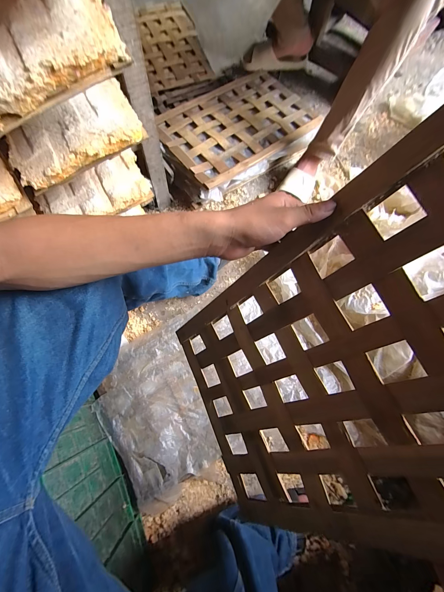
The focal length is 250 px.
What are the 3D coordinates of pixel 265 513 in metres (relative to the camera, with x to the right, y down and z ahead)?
(0.064, 0.334, 0.381)

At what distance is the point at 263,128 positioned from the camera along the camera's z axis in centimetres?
89.3

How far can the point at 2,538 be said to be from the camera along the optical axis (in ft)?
0.793

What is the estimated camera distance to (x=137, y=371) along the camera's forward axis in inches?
25.72

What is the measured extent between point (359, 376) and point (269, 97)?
3.557 ft

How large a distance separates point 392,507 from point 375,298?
21.9 centimetres

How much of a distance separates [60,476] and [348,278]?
57.2 centimetres

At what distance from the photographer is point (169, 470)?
0.590 m

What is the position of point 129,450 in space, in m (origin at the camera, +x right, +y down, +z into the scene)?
(-0.233, 0.385, 0.607)

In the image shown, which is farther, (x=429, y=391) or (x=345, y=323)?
(x=345, y=323)

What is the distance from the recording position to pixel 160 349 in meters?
0.678

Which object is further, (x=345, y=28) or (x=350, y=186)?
(x=345, y=28)

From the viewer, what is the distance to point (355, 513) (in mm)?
292

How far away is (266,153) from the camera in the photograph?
2.785 ft

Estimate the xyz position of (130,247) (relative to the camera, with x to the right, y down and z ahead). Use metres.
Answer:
(-0.098, -0.051, 0.263)

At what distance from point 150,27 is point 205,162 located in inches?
38.43

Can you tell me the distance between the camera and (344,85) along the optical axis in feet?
2.323

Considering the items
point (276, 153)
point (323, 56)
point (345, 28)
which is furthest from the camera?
point (345, 28)

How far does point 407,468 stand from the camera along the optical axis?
0.256 m

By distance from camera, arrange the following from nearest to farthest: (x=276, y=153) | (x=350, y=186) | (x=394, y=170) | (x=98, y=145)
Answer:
(x=394, y=170), (x=350, y=186), (x=98, y=145), (x=276, y=153)

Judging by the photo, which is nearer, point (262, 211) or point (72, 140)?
point (262, 211)

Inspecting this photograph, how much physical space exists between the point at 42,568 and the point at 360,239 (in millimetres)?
468

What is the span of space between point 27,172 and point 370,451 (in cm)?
65.1
